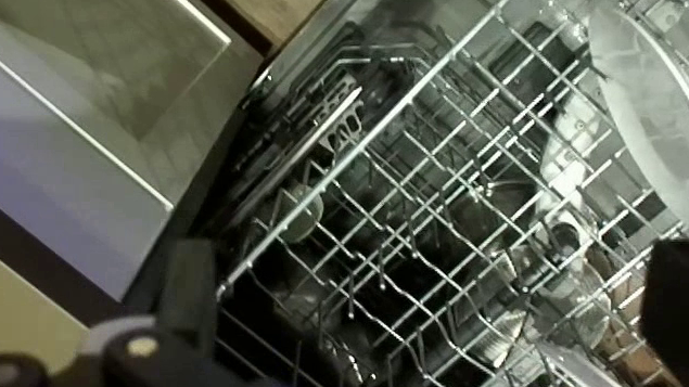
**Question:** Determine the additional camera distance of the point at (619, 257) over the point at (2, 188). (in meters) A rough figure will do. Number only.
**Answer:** 0.28

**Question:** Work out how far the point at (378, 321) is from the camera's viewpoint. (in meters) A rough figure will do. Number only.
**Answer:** 0.81

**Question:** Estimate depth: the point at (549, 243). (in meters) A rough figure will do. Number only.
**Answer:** 0.80

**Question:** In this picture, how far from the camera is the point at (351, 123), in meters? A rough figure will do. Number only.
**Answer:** 0.97

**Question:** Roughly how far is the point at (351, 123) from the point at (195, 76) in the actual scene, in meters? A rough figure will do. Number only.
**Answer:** 0.20

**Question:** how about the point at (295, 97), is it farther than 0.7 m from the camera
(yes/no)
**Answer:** Yes.

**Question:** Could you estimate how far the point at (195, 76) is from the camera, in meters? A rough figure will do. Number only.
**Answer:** 0.96

